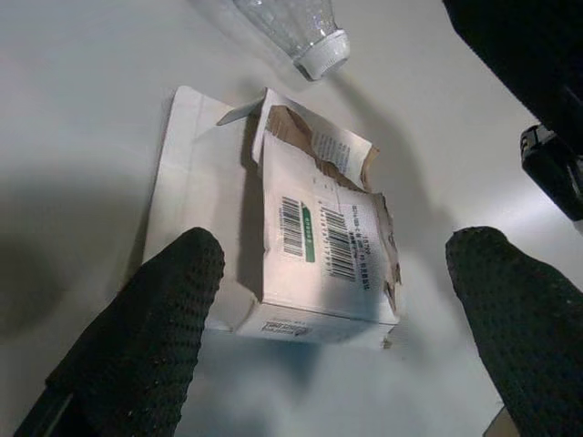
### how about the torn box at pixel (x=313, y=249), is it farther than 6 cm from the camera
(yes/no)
yes

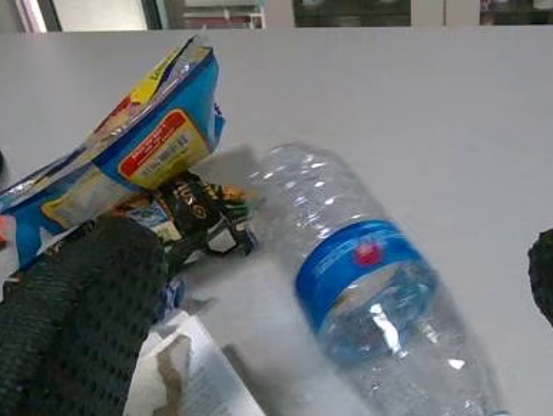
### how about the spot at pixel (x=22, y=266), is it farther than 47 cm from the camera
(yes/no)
no

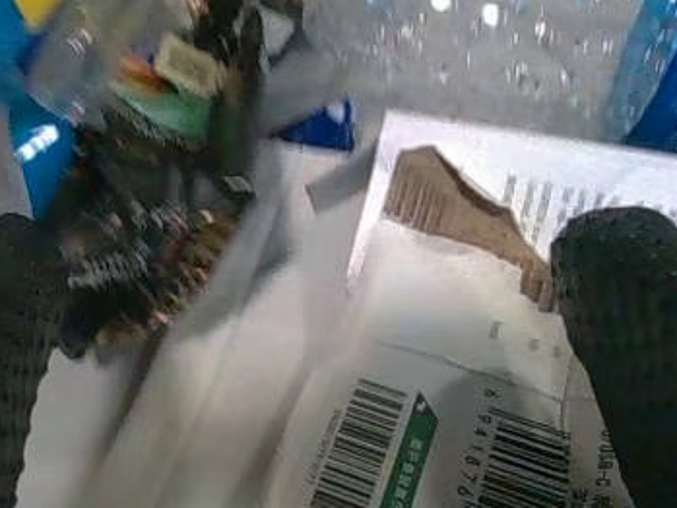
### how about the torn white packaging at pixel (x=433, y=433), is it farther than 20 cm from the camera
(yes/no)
no

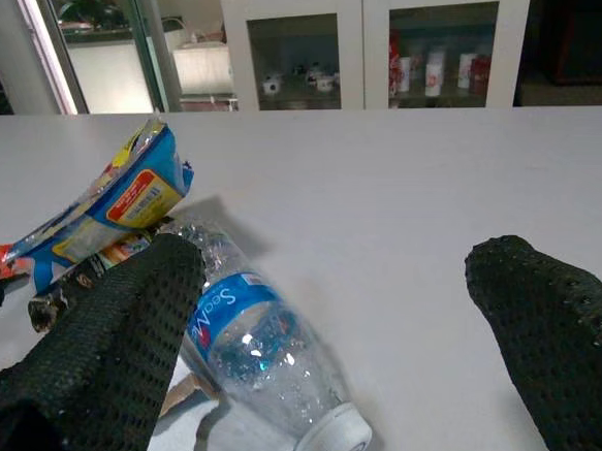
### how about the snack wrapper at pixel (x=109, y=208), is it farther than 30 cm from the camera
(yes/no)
no

